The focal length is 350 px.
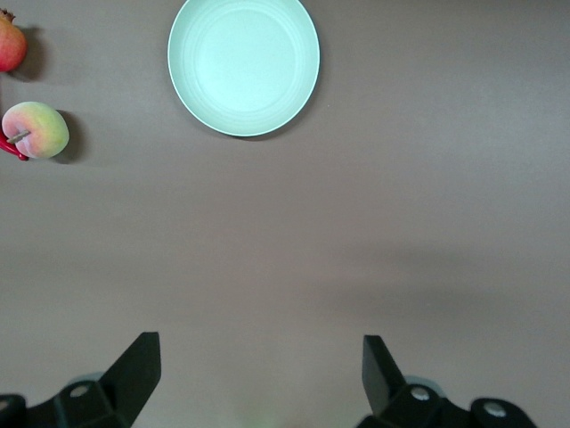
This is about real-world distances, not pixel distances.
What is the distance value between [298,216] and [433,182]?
224 millimetres

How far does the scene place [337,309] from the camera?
593 mm

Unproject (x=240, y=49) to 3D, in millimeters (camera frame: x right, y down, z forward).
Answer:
(-73, -255, 527)

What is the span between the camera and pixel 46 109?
50.2 cm

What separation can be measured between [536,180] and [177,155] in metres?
0.582

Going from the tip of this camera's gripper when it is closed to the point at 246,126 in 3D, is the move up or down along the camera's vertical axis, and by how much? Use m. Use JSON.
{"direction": "up", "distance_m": 0.199}

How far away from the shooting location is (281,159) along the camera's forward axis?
55.5cm

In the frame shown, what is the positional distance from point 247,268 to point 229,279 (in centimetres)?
3.7

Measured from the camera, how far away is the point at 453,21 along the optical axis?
0.516 meters

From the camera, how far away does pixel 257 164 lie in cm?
55.7

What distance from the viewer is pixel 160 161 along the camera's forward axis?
0.560 metres

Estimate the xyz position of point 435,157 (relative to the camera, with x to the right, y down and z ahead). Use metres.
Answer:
(0.238, -0.093, 0.549)

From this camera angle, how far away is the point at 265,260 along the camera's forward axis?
582mm

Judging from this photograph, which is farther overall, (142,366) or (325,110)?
(325,110)

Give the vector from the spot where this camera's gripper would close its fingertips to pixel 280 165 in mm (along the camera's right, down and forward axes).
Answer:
(-1, -140, 392)

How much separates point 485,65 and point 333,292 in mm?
432

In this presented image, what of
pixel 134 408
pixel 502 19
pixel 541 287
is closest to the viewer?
pixel 134 408

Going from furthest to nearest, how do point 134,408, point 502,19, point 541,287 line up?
point 541,287, point 502,19, point 134,408

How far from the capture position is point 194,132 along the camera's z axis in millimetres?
551

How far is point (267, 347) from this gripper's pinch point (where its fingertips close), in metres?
0.477

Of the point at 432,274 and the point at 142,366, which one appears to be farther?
the point at 432,274

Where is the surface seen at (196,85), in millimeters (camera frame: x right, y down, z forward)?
(-141, -202, 532)

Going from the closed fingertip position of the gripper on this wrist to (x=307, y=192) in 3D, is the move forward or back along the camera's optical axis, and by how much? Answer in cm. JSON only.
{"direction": "forward", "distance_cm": 39.9}

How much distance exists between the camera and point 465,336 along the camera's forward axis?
0.595 m

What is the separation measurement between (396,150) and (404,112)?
0.193 ft

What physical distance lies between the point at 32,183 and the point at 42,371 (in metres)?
0.347

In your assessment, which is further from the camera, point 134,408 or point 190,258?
point 190,258
